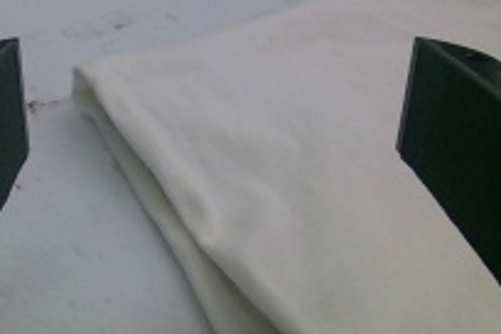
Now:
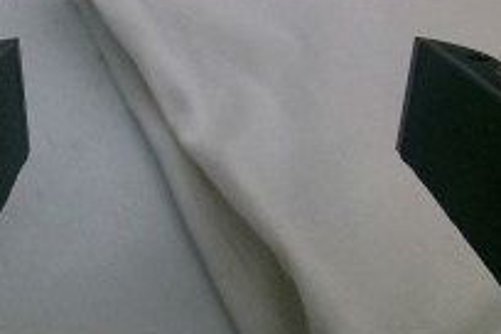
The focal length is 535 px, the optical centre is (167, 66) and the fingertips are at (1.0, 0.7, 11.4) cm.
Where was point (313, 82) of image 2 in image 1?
[314, 180]
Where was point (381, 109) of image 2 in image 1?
[378, 201]
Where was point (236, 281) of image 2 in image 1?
out of view
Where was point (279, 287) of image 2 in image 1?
out of view
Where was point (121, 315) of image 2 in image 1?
out of view
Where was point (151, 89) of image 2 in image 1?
[168, 196]
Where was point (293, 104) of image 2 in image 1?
[299, 202]
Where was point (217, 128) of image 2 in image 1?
[232, 230]
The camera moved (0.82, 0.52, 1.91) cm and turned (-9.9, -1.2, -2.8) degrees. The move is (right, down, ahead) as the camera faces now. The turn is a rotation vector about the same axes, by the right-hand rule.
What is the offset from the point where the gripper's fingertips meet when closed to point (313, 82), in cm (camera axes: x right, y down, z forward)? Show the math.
Same point in image 1: (314, 180)
Lens distortion: small, but the shift is too small to rely on once the turn is undone
Estimated depth ≈ 19.5 cm
Right of the camera = (x - centre x) · depth / focal length = (313 - 167) · 19.5 / 535 = 5.3 cm
Down from the camera = (y - centre y) · depth / focal length = (82 - 66) · 19.5 / 535 = 0.6 cm
Offset = (right, down, depth) - fingertips = (5.3, 0.6, 19.5) - (1.0, 0.7, 11.4) = (4.3, -0.1, 8.1) cm
Between the fingers? no
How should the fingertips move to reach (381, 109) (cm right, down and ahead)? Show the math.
Same point in image 1: (378, 201)
Lens distortion: small
Corrected for the turn = (378, 201) rotated by (9.9, 1.2, 2.8) degrees = (380, 117)
Disparity in y = 117 - 109 = 8 px, too small to triangulate
Estimated depth ≈ 19.0 cm
Right of the camera = (x - centre x) · depth / focal length = (381 - 167) · 19.0 / 535 = 7.6 cm
Down from the camera = (y - centre y) · depth / focal length = (109 - 66) · 19.0 / 535 = 1.5 cm
Offset = (right, down, depth) - fingertips = (7.6, 1.5, 19.0) - (1.0, 0.7, 11.4) = (6.6, 0.8, 7.6) cm
Between the fingers? no
